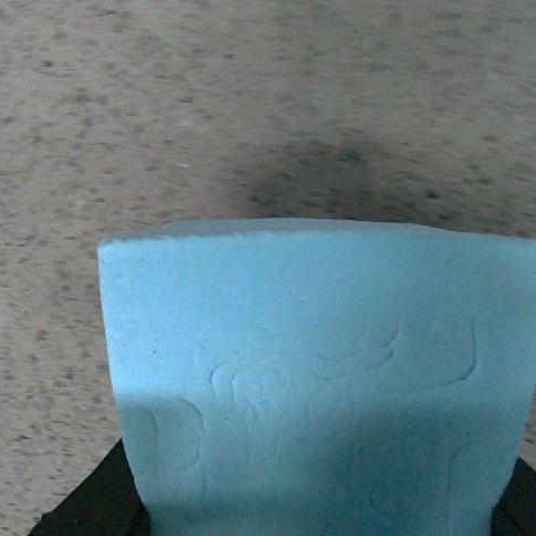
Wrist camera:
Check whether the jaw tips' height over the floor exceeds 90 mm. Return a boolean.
False
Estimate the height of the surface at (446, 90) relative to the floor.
Approximately 0 mm
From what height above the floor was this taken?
Approximately 137 mm
